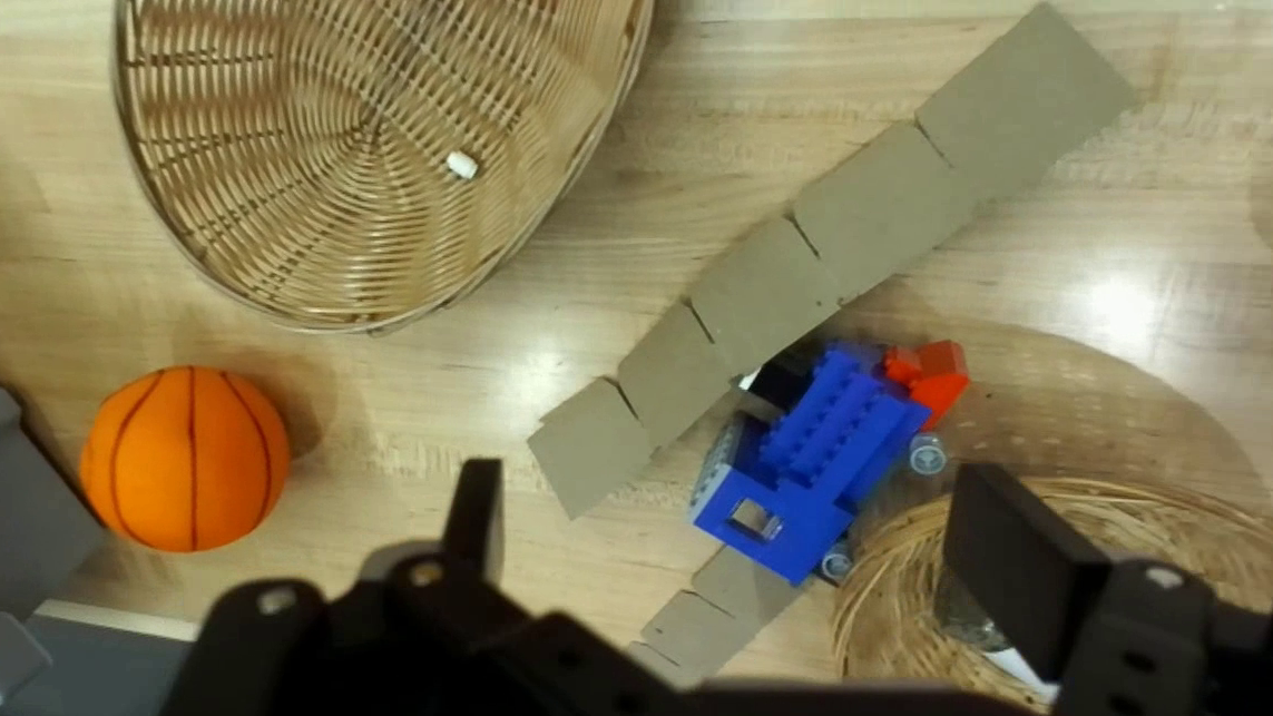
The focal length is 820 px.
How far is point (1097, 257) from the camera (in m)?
0.292
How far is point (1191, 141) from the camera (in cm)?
26.9
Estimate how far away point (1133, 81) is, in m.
0.265
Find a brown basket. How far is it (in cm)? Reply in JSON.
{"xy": [888, 546], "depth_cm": 28.4}
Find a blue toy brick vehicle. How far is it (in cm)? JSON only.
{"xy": [810, 468], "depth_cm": 31.0}
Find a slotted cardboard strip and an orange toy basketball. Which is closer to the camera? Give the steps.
Slotted cardboard strip: pixel (765, 291), depth: about 30.8 cm
Orange toy basketball: pixel (187, 460), depth: about 35.4 cm
Depths: 30.8 < 35.4
Closer to the camera: slotted cardboard strip
